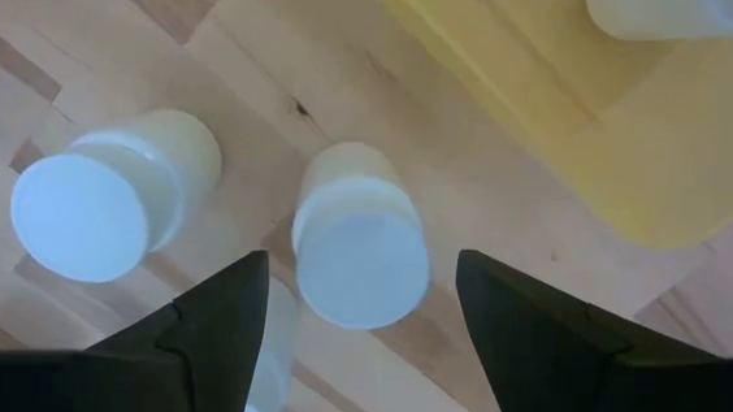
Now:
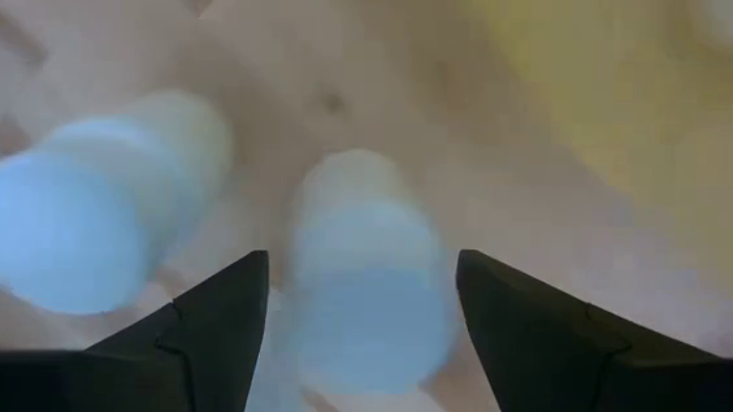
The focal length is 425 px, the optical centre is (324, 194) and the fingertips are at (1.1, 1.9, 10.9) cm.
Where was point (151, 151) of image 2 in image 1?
[151, 157]
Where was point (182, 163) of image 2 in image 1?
[176, 166]
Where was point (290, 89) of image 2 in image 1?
[262, 101]
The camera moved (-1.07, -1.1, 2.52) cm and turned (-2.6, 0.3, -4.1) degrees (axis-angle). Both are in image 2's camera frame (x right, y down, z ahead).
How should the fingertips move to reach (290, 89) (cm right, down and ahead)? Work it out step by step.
Match in image 1: (262, 101)
Lens distortion: small
Corrected for the turn = (262, 101) rotated by (2.6, -0.3, 4.1) degrees = (267, 76)
Disparity in x = 267 − 290 = -23 px
Pixels from centre = 267 − 324 = -57 px
Depth = (focal length × move right − pixels from centre × move ahead) / disparity = (425 × (-1.07) − (-57) × 2.52) / (-23) = (-454.75 − (-143.64)) / (-23) = -311.11 / (-23) = 13.5 cm
Right of the camera = (x − centre x) × depth / focal length = (290 − 324) × 13.5 / 425 = -1.1 cm
Down from the camera = (y − centre y) × depth / focal length = (89 − 194) × 13.5 / 425 = -3.3 cm
From the fingertips = (right, down, depth) − fingertips = (-1.1, -3.3, 13.5) − (1.1, 1.9, 10.9) = (-2.2, -5.2, 2.6) cm
Between the fingers? no
